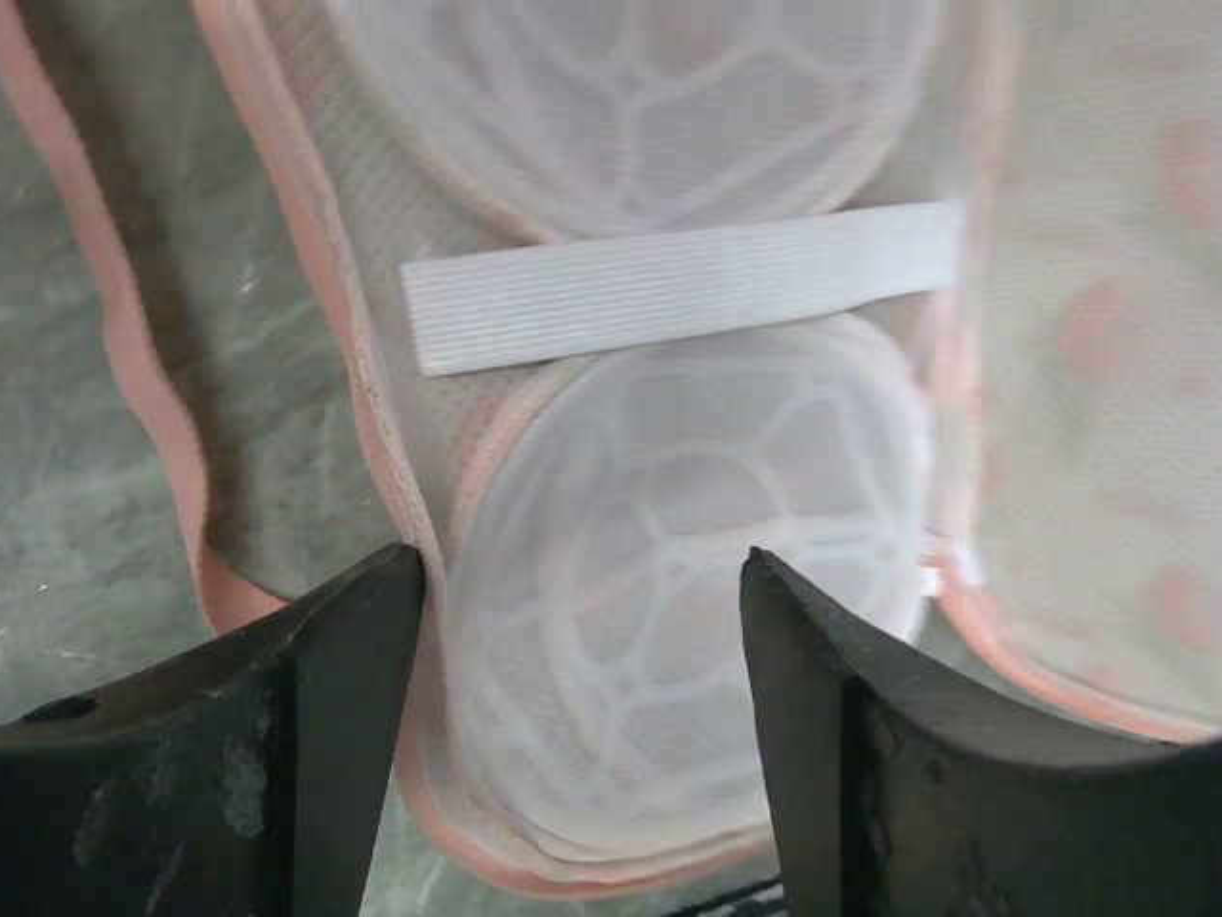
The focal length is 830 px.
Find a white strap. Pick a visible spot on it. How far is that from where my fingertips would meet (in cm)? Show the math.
Where the fingertips would meet: pixel (578, 560), depth ≈ 14.9 cm
White strap: pixel (533, 304), depth ≈ 16.8 cm
Ahead = object depth - fingertip depth = 16.8 - 14.9 = 1.9 cm
Right of the fingertips ≈ -1.0 cm
Down from the fingertips ≈ -5.0 cm
Distance = √(ahead² + right² + down²) = √(1.9² + (-1.0)² + (-5.0)²) = 5.4 cm
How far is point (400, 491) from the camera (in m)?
0.16
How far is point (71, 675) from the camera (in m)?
0.19
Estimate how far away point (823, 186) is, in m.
0.18
